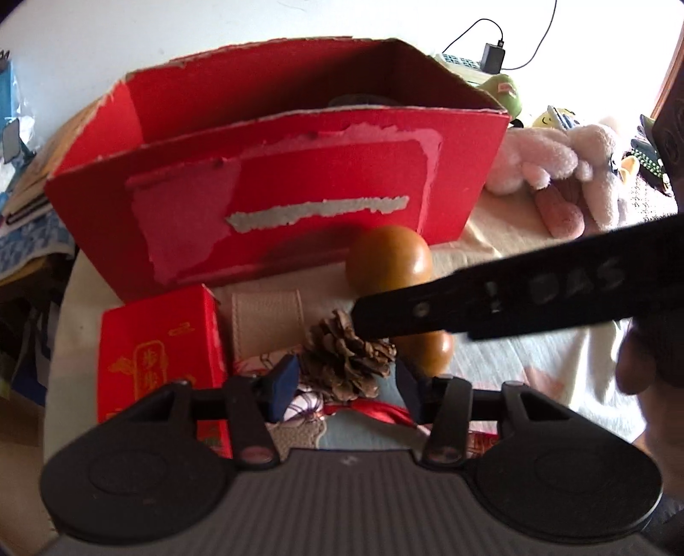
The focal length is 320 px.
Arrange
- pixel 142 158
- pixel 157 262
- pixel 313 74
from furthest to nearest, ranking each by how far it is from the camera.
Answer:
pixel 313 74
pixel 157 262
pixel 142 158

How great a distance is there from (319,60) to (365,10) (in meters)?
0.420

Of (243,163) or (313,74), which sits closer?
(243,163)

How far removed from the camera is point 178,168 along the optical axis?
0.139 metres

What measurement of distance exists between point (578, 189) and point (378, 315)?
32.2 cm

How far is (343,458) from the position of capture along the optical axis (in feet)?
0.192

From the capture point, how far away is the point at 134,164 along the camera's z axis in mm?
126

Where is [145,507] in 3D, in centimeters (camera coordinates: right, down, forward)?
(-3.5, 3.8, 3.5)

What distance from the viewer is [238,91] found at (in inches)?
10.73

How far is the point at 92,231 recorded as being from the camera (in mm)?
144

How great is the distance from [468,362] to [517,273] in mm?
167

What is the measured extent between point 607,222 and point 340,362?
0.312m

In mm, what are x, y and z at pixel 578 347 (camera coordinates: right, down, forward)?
(197, 56, 223)

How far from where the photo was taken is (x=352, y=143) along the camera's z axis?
0.164 meters

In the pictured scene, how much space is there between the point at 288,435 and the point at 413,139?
0.593ft

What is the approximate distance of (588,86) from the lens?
2.279ft

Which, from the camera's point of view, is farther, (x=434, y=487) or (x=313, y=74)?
(x=313, y=74)

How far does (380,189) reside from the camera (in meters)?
0.199

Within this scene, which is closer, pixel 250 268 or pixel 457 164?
pixel 457 164

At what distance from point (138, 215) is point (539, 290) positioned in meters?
0.193

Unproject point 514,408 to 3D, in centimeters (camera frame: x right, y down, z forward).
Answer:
(4.5, 3.5, 7.6)

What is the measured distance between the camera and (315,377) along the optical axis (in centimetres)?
17.0

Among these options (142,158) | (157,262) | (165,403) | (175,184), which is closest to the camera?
(165,403)
